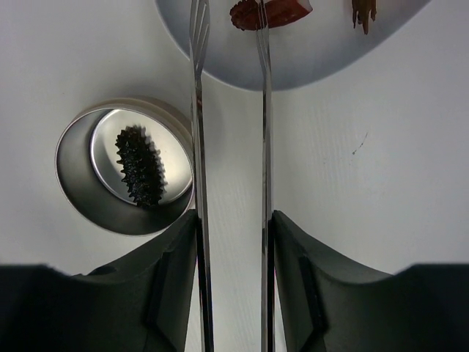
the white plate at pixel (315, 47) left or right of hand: right
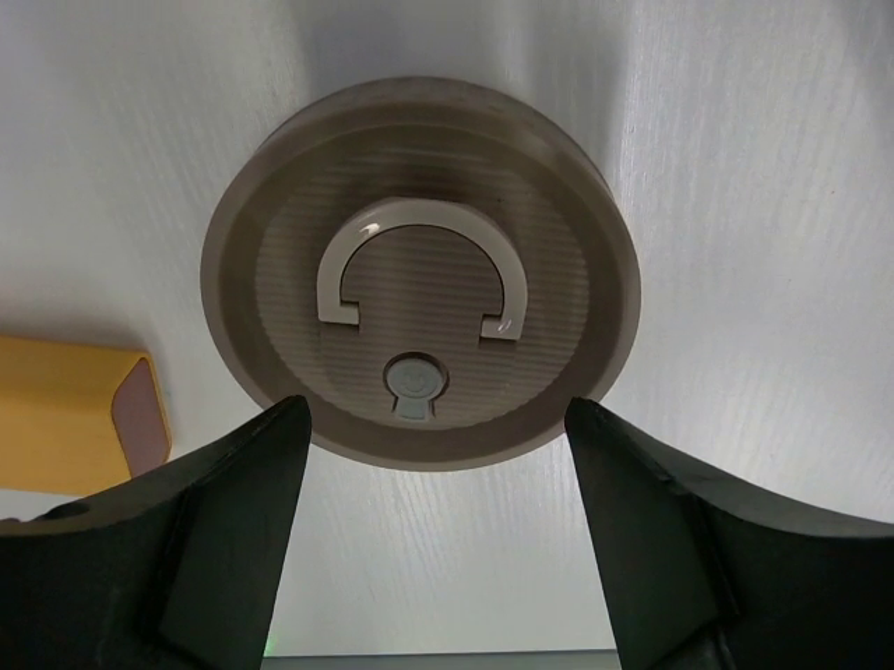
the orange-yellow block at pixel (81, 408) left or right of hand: left
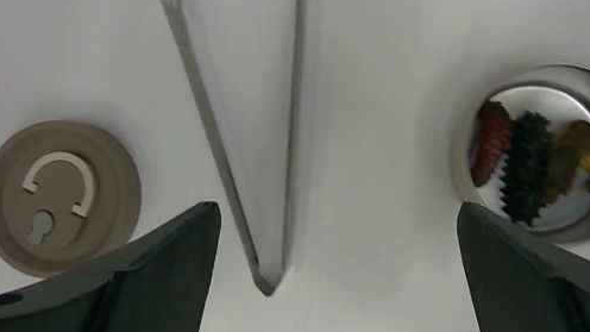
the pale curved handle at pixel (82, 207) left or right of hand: left
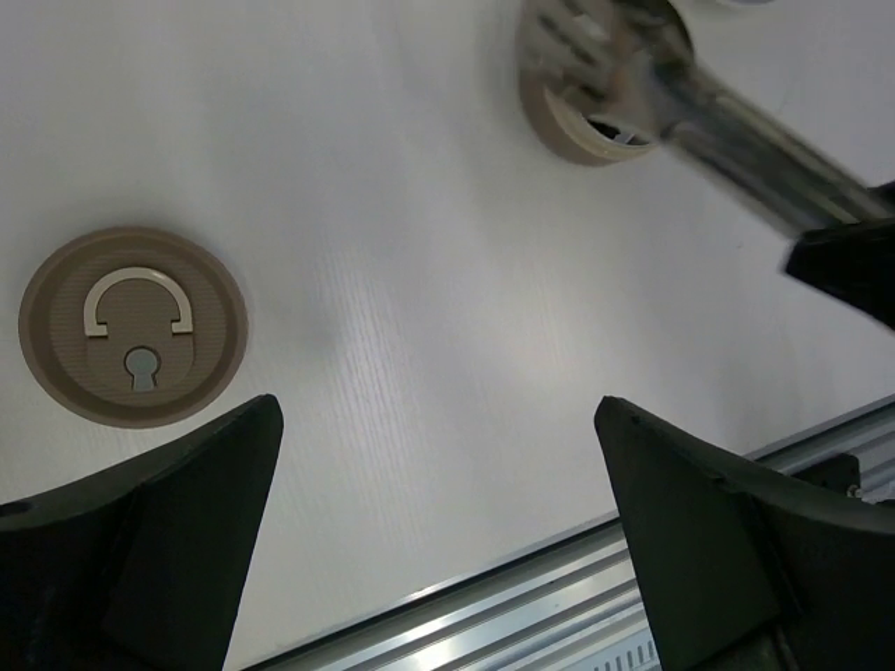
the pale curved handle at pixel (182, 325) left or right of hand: left
